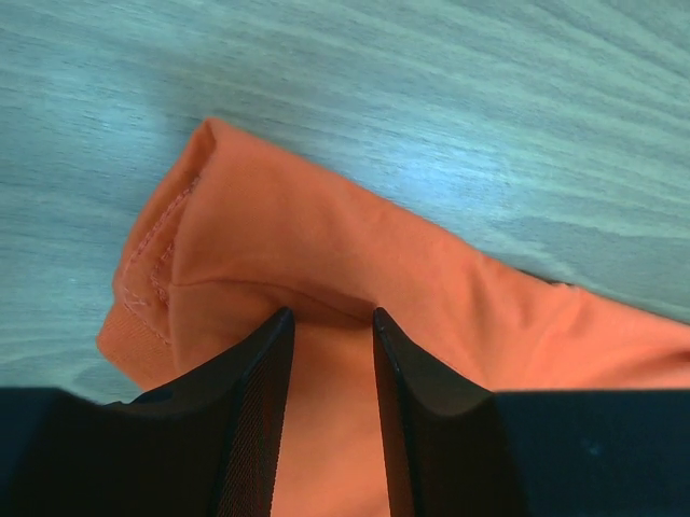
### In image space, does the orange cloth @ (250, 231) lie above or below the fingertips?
above

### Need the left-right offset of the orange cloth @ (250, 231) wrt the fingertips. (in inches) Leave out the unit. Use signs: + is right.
-1.0

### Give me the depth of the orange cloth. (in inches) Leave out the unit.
5.2

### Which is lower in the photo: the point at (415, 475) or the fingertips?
the point at (415, 475)

